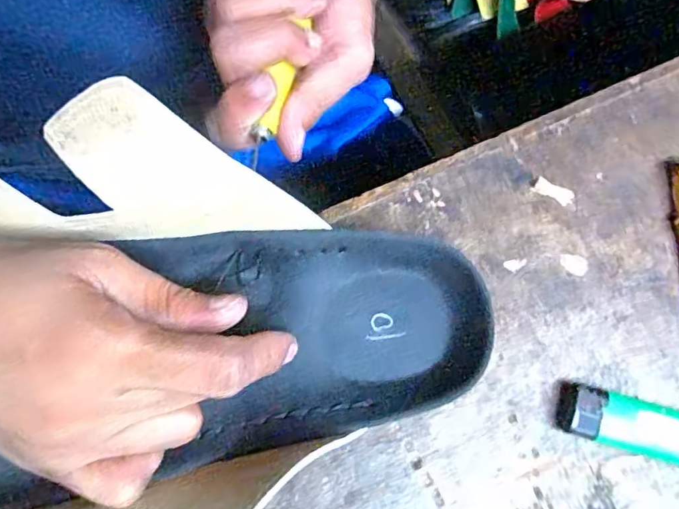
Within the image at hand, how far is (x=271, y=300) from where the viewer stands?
0.229 meters

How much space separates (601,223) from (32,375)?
0.252m

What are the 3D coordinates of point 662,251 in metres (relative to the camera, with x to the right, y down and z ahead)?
(0.158, -0.001, 0.257)

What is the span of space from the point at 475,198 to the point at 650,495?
0.156 m

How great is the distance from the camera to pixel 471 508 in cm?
22.6

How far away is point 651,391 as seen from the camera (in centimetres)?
24.0

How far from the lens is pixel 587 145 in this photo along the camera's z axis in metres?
0.272

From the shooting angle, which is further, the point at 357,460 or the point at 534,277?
the point at 534,277

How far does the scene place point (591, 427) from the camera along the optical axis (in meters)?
0.227

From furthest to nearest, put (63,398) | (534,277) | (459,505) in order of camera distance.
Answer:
(534,277)
(459,505)
(63,398)

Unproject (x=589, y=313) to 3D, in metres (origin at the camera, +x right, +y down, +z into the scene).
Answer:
(0.120, 0.029, 0.250)

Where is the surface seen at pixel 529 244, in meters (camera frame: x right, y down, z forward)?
(0.093, -0.005, 0.258)

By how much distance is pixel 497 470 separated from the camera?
230mm

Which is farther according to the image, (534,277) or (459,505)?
(534,277)

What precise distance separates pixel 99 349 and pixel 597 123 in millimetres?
257

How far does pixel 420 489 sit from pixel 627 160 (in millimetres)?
194

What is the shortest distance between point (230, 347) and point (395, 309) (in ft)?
0.265

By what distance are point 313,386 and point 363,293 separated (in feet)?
0.150

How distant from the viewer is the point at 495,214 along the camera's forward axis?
0.857ft

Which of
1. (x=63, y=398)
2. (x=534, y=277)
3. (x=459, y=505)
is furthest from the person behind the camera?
(x=534, y=277)

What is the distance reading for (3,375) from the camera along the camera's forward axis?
0.169m

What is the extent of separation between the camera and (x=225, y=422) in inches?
8.24

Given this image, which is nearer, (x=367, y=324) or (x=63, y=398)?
(x=63, y=398)
